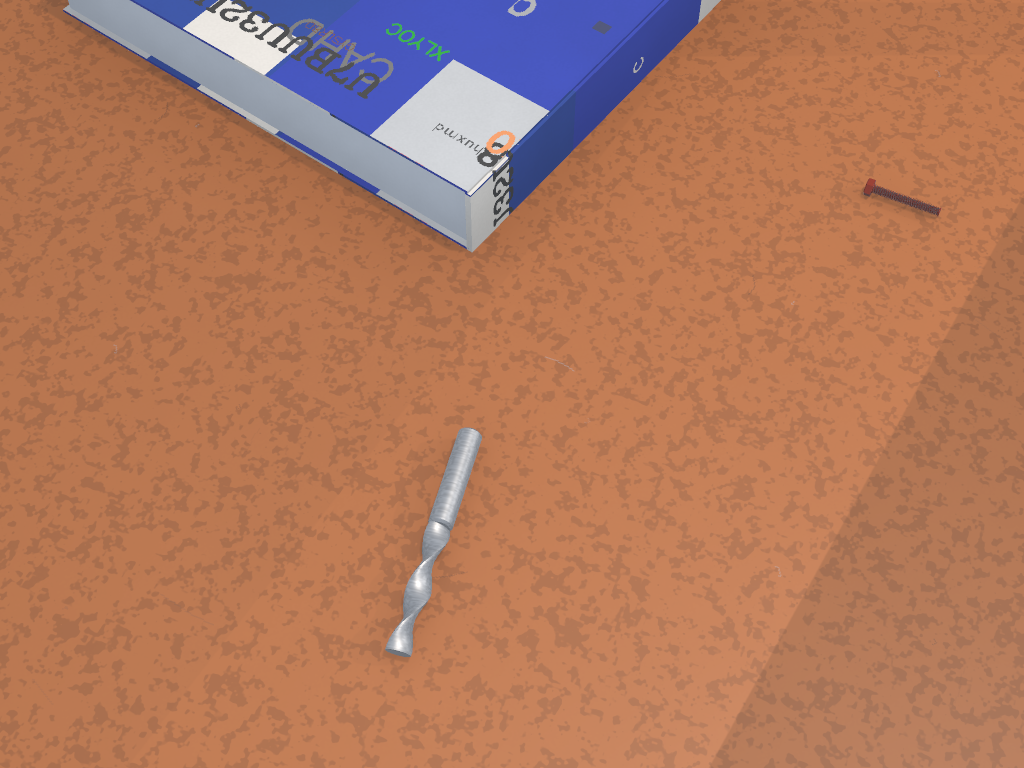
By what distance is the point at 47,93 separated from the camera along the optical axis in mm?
469

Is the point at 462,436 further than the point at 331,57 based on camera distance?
No

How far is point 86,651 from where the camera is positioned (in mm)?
363

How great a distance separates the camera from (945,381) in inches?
16.07

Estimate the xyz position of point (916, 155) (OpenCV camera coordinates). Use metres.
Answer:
(0.123, -0.069, 0.455)

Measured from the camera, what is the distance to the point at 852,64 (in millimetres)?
477

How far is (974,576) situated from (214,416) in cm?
20.1

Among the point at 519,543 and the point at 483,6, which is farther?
the point at 483,6

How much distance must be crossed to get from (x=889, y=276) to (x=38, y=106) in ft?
0.86

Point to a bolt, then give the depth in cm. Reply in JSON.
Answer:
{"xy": [898, 197], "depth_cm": 44.2}

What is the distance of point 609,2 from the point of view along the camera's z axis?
0.46 m

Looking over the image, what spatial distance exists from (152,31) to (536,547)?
0.689ft

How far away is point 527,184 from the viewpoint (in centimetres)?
44.1

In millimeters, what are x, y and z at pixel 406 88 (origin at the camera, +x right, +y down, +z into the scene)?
(-31, -86, 435)

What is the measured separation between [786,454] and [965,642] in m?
0.07

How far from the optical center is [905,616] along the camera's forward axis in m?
0.37

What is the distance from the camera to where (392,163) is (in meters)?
0.43

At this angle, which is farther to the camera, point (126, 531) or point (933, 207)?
point (933, 207)
